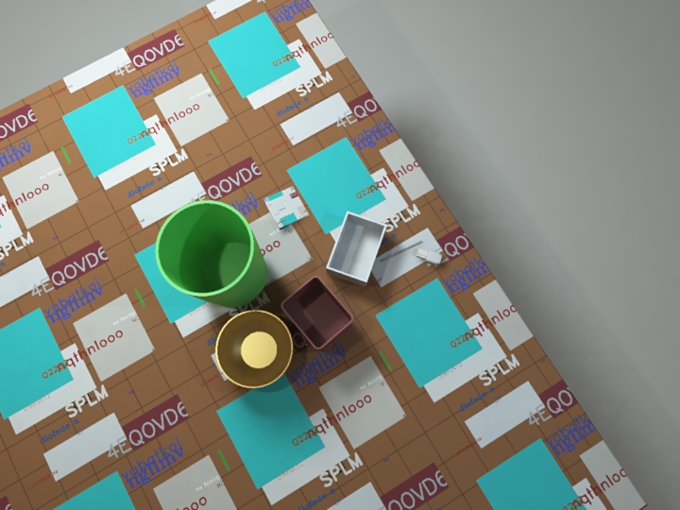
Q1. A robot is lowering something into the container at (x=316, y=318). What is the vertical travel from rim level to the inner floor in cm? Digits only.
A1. 6.5

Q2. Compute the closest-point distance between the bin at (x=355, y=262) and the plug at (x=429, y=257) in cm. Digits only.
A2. 5.6

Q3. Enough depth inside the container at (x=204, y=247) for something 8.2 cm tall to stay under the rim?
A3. yes

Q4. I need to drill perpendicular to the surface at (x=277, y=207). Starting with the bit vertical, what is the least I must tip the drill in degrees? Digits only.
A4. 13

